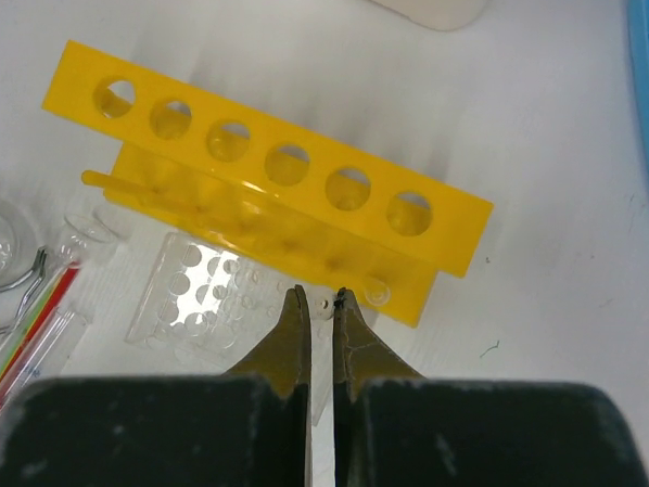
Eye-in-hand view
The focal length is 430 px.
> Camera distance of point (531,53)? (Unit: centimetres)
Approximately 28.9 centimetres.
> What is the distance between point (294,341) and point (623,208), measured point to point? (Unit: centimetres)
Approximately 28.2 centimetres.
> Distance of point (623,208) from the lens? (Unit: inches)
Approximately 11.0 inches.
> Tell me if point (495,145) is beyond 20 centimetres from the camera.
Yes.
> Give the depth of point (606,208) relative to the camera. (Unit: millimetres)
Approximately 281 millimetres.
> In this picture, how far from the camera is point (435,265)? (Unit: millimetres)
Approximately 197 millimetres.
